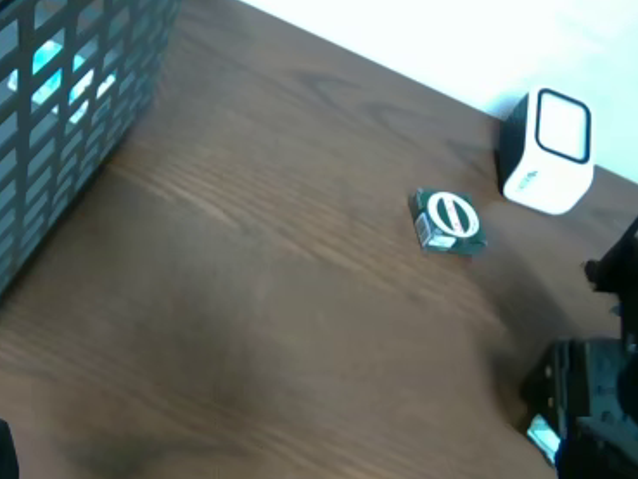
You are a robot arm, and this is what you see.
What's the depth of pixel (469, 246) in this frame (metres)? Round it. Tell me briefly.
Seen from the camera, pixel (469, 246) lies at a depth of 0.56 m.

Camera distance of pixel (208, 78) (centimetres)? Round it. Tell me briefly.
The z-distance from the camera to pixel (208, 78) is 59 cm.

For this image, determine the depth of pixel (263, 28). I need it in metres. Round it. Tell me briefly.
The camera is separated from pixel (263, 28) by 0.69 m.

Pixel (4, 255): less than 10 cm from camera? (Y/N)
N

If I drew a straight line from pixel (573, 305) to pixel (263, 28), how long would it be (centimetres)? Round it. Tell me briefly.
The distance separating pixel (573, 305) and pixel (263, 28) is roughly 47 cm.

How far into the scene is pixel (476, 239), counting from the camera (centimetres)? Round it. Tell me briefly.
The camera is separated from pixel (476, 239) by 56 cm.

